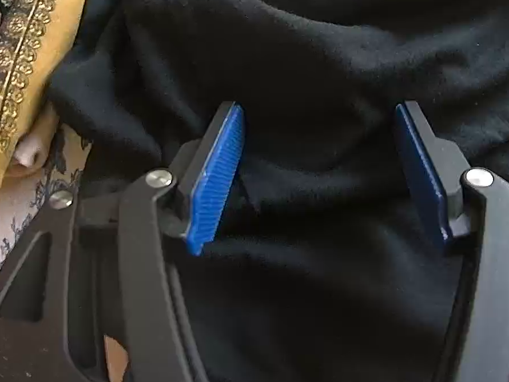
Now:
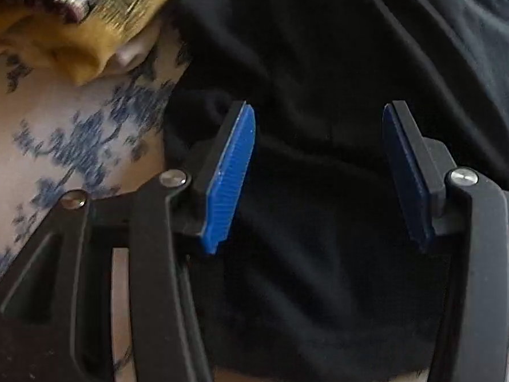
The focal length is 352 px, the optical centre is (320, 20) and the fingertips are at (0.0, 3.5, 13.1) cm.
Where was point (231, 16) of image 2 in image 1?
[114, 79]
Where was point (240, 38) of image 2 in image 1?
[128, 103]
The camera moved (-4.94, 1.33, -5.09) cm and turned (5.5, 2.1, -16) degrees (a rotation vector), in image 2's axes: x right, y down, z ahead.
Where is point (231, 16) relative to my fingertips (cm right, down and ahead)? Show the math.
Same point in image 1: (114, 79)
Lens distortion: too large to triangulate
Estimated depth ≈ 16.3 cm
Right of the camera = (x - centre x) * depth / focal length = (231 - 320) * 16.3 / 352 = -4.1 cm
Down from the camera = (y - centre y) * depth / focal length = (16 - 20) * 16.3 / 352 = -0.2 cm
From the fingertips = (right, down, depth) - fingertips = (-4.1, -0.2, 16.3) - (0.0, 3.5, 13.1) = (-4.1, -3.7, 3.2) cm
Would closing now pinch that exact spot? no
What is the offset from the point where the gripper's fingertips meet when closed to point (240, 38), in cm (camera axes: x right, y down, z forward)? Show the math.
Same point in image 1: (128, 103)
Lens distortion: too large to triangulate
Estimated depth ≈ 15.6 cm
Right of the camera = (x - centre x) * depth / focal length = (240 - 320) * 15.6 / 352 = -3.5 cm
Down from the camera = (y - centre y) * depth / focal length = (38 - 20) * 15.6 / 352 = 0.8 cm
From the fingertips = (right, down, depth) - fingertips = (-3.5, 0.8, 15.6) - (0.0, 3.5, 13.1) = (-3.5, -2.7, 2.5) cm
Would closing now pinch that exact spot? no
